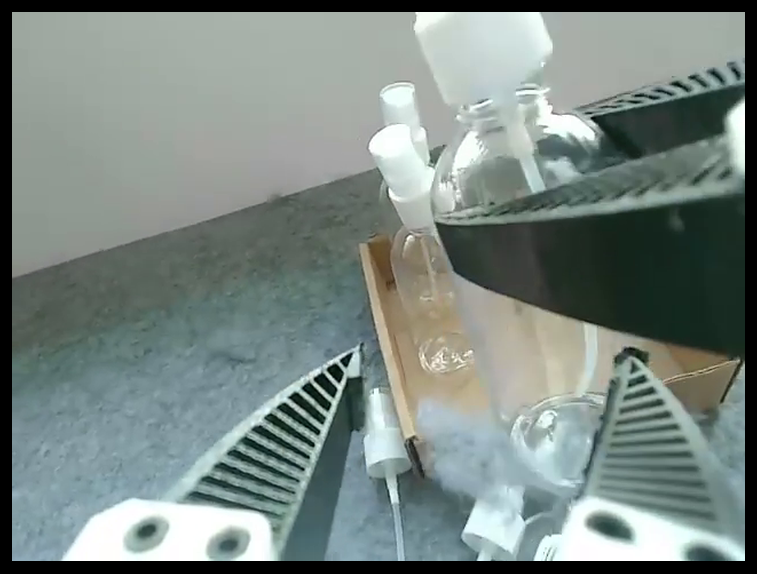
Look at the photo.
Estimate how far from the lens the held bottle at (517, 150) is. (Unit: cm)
Somewhere near 10.5 cm.
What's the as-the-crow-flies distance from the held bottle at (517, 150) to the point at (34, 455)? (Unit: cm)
I'd say 34.9 cm.
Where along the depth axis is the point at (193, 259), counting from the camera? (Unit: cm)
About 43.6 cm from the camera.
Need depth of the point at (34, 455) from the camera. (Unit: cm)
The depth is 32.0 cm.
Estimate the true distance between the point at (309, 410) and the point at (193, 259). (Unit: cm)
I get 35.8 cm.
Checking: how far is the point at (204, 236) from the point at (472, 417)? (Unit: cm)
Roughly 30.0 cm in a straight line.
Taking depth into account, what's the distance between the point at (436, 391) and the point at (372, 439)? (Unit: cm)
Roughly 4.9 cm.
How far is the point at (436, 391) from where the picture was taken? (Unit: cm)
That's 28.7 cm.
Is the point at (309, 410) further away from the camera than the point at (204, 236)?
No.
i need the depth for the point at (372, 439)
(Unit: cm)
It's 25.8 cm away.
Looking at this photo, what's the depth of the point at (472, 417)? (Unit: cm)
It's roughly 26.8 cm from the lens.
